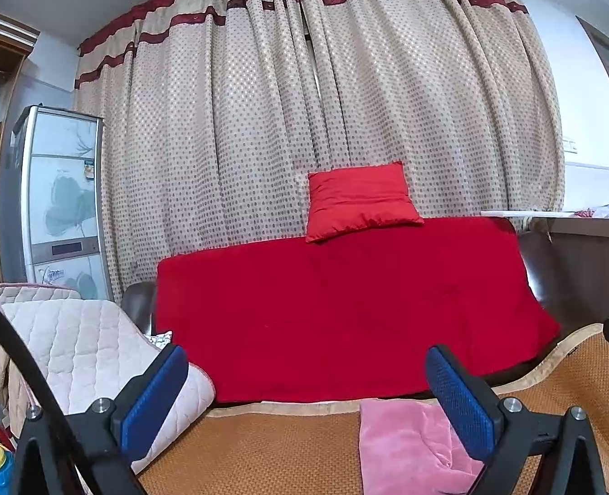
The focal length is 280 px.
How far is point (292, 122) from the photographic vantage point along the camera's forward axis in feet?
3.639

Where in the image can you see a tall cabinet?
(57, 207)

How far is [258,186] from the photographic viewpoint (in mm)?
1139

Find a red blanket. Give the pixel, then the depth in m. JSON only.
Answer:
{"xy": [352, 307], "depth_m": 0.814}

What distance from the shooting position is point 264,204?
1144 mm

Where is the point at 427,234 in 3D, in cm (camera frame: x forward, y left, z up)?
(84.1, -40.0, 4.6)

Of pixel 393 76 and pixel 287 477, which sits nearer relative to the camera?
pixel 287 477

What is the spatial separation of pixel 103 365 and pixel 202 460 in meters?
0.436

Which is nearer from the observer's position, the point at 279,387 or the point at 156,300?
the point at 279,387

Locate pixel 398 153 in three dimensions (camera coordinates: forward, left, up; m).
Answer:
(1.085, -0.397, 0.405)

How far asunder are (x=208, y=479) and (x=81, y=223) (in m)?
1.251

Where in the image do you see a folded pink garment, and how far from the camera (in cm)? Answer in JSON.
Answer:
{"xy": [406, 457], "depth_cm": 33.8}

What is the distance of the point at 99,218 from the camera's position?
115.0cm

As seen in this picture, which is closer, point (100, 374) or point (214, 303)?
point (100, 374)

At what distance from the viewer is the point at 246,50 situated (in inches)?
42.31

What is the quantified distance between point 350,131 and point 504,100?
31.51 inches

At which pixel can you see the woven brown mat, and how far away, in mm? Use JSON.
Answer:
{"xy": [284, 466], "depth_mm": 431}

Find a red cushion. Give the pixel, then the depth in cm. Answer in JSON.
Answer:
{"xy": [358, 200], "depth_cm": 97.2}

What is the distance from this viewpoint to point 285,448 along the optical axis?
0.489 metres

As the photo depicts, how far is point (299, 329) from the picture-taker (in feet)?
2.681

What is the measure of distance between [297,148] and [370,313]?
740mm

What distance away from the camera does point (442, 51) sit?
3.162 ft
